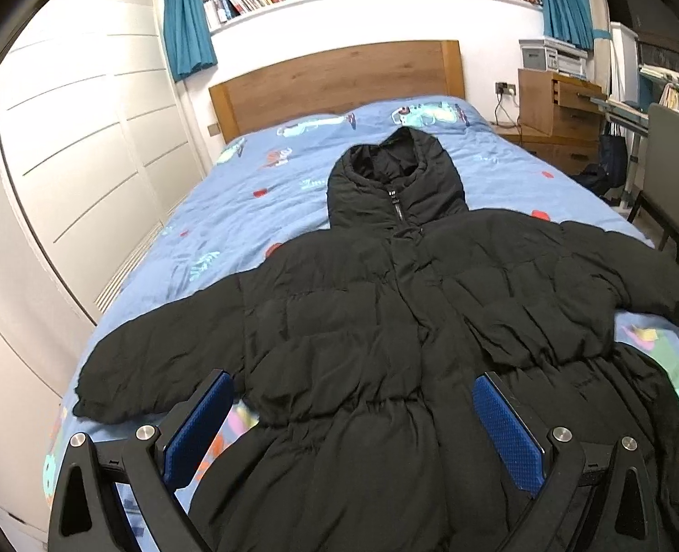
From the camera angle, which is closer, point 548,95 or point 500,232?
point 500,232

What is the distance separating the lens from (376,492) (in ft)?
0.514

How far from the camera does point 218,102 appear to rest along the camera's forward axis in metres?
1.436

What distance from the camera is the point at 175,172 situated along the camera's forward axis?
56.23 inches

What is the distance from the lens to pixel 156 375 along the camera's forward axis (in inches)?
11.71

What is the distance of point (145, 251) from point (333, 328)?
1.257 m

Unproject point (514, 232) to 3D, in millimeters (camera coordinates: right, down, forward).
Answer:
(274, -72, 379)

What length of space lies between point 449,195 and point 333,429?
1.407 feet

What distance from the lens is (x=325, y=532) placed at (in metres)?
0.139

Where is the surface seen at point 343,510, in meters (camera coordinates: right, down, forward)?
(0.001, 0.165, 0.148)

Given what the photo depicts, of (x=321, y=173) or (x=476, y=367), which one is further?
(x=321, y=173)

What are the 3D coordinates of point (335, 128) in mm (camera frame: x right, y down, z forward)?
(-25, -653, 1125)

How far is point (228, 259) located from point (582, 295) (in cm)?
59.4

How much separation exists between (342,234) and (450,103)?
4.014ft

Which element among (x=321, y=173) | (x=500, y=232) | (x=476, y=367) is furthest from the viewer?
(x=321, y=173)

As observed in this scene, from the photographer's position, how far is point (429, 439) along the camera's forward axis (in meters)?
0.188

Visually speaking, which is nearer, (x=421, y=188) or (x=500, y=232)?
(x=500, y=232)

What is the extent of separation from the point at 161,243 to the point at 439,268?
77.9 centimetres

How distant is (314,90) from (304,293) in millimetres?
1564

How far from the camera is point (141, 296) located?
474mm

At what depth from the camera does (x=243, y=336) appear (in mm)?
329

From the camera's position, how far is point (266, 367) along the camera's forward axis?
27.0cm

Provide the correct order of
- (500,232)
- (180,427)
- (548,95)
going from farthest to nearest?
(548,95)
(500,232)
(180,427)
